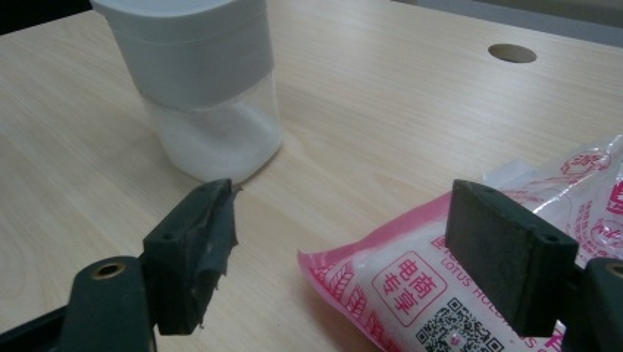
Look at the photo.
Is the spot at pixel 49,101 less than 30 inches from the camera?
yes
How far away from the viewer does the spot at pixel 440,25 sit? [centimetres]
41.3 centimetres
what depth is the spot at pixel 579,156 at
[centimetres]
16.1 centimetres
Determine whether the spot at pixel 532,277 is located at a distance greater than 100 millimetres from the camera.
no
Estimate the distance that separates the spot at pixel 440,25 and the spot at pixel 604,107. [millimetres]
211 millimetres
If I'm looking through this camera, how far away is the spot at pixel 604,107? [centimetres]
28.0 centimetres
